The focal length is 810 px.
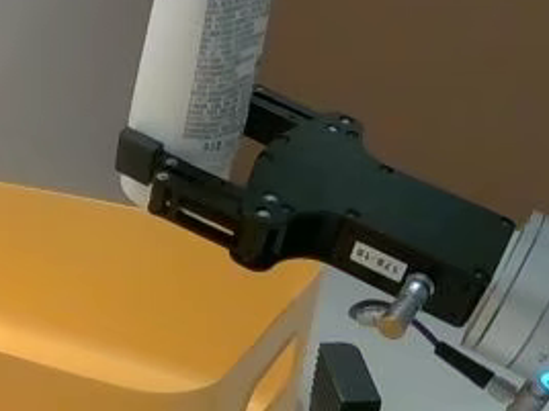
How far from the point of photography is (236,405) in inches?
14.88

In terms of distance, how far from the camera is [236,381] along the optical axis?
1.205ft

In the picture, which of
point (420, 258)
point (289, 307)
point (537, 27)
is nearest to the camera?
point (420, 258)

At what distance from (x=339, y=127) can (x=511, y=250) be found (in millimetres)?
89

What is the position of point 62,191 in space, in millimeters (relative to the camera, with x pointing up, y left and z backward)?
(14, 202, -752)

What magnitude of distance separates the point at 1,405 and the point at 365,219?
0.189 m

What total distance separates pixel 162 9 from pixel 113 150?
0.547 m

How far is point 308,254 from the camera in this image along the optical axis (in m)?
0.321

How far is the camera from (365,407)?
165 millimetres

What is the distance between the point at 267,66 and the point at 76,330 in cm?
40.2

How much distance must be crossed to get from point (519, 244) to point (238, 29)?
0.128m

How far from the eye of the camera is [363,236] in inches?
12.16

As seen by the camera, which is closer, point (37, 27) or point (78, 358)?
point (78, 358)

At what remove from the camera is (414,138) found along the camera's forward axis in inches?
33.46

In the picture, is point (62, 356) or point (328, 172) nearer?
point (328, 172)

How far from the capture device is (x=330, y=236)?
0.314 meters

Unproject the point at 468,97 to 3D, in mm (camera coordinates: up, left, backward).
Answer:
(104, -182, -825)

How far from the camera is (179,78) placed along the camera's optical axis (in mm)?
309

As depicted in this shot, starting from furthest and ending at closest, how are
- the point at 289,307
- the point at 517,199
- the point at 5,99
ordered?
the point at 517,199 → the point at 5,99 → the point at 289,307

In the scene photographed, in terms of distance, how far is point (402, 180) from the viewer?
330 mm

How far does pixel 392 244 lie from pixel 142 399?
0.122m

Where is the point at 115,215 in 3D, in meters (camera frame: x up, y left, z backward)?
(-0.007, 0.109, -0.545)
